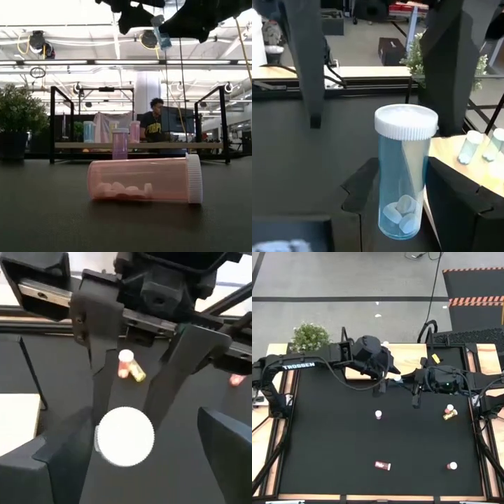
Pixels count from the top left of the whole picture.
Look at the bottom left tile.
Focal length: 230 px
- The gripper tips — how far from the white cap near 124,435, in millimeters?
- 13 mm
